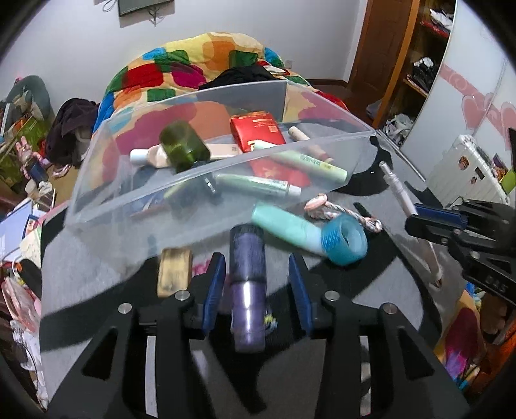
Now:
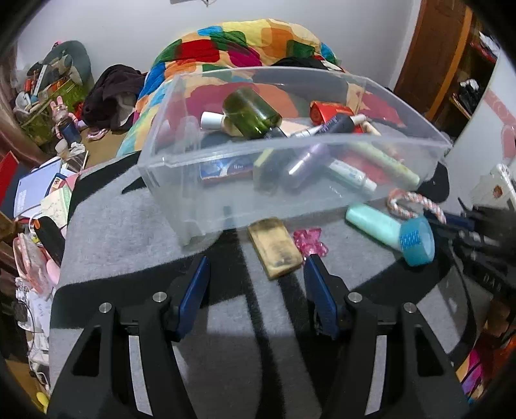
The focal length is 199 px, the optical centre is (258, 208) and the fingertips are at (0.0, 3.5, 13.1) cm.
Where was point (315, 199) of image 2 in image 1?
[234, 216]
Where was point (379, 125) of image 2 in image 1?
[308, 127]
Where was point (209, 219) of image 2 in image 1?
[137, 249]
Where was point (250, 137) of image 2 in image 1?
[178, 164]
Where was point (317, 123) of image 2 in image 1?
[237, 140]
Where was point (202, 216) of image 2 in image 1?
[132, 248]
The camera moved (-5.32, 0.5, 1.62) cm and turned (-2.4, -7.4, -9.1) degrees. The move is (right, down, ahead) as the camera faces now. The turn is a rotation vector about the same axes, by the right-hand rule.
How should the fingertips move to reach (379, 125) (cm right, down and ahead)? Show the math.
Same point in image 1: (308, 127)
Lens distortion: too large to triangulate
Depth by eye ≈ 21.9 cm
Right of the camera ≈ 16.6 cm
Down from the camera ≈ -11.3 cm
Offset = (right, down, depth) − fingertips = (16.6, -11.3, 21.9) − (0.0, 3.5, 13.1) = (16.6, -14.8, 8.8) cm
Would closing now pinch that exact spot? no
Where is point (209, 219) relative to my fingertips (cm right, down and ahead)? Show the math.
Same point in image 1: (137, 249)
Lens distortion: too large to triangulate
Depth by eye ≈ 12.5 cm
Right of the camera = (x − centre x) × depth ÷ focal length = (209 − 258) × 12.5 ÷ 199 = -3.1 cm
Down from the camera = (y − centre y) × depth ÷ focal length = (219 − 208) × 12.5 ÷ 199 = 0.7 cm
Offset = (right, down, depth) − fingertips = (-3.1, 0.7, 12.5) − (0.0, 3.5, 13.1) = (-3.1, -2.8, -0.6) cm
Would closing now pinch that exact spot? no
